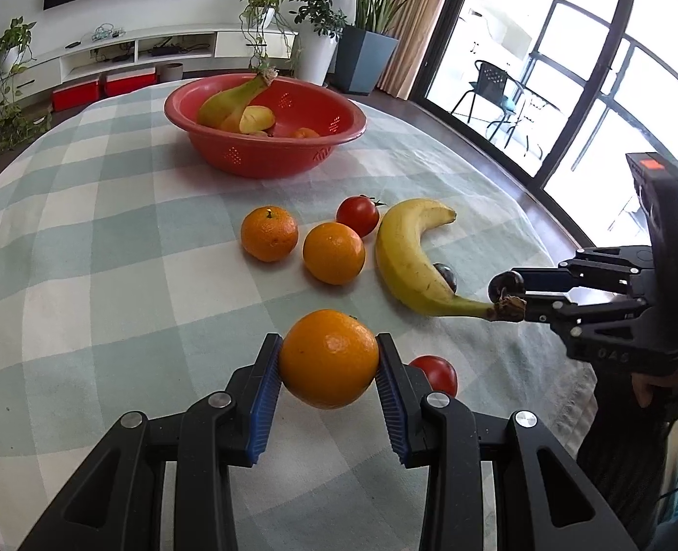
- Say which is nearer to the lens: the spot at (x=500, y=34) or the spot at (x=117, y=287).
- the spot at (x=117, y=287)
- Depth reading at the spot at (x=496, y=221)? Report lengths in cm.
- about 33.3 cm
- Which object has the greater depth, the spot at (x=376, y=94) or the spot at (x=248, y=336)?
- the spot at (x=376, y=94)
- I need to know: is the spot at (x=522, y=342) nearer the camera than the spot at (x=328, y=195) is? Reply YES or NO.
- YES
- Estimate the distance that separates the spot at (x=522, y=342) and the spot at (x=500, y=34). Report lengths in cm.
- about 355.9 cm
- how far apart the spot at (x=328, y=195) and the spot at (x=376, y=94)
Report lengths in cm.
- about 251.8 cm
